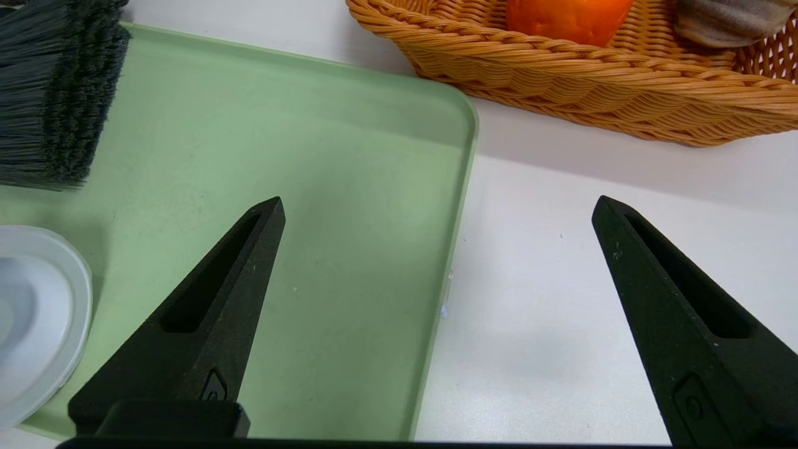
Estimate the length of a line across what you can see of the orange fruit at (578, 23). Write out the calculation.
Physical size ≈ 6.7 cm
Edges: (507, 23), (622, 23)
Size in pixels = 622 − 507 = 115 px
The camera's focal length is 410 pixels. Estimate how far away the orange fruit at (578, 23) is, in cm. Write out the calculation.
Depth = focal length × physical size / size in pixels = 410 × 6.7 / 115 = 23.9 cm
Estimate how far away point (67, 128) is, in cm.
25.6
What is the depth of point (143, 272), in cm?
25.2
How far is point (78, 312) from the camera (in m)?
0.23
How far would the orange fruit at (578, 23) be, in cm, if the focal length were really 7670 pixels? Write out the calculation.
Depth = focal length × physical size / size in pixels = 7670 × 6.7 / 115 = 446.9 cm
